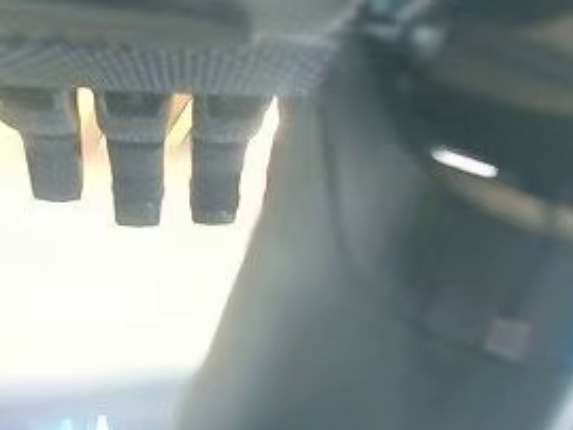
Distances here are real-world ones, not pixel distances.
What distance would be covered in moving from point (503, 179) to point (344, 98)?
1.6cm

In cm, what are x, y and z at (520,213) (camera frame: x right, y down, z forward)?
(2.0, 0.0, 5.9)

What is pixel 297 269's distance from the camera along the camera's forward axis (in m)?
0.070

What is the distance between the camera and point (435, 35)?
5.8 centimetres

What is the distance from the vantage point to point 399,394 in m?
0.068

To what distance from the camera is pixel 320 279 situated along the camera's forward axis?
68mm

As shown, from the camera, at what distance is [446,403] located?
6.7 cm

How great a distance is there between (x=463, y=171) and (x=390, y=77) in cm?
1.1

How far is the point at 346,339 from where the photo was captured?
6.8cm

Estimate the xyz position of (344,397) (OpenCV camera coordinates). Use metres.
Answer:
(0.006, 0.020, 0.070)

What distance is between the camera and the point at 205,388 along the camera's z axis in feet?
0.263

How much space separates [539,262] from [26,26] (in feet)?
0.161

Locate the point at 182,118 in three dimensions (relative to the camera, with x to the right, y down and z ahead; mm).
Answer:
(-17, -15, 105)

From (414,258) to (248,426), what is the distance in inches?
1.17

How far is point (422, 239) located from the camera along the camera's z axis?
0.062m

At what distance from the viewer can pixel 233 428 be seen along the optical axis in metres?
0.077
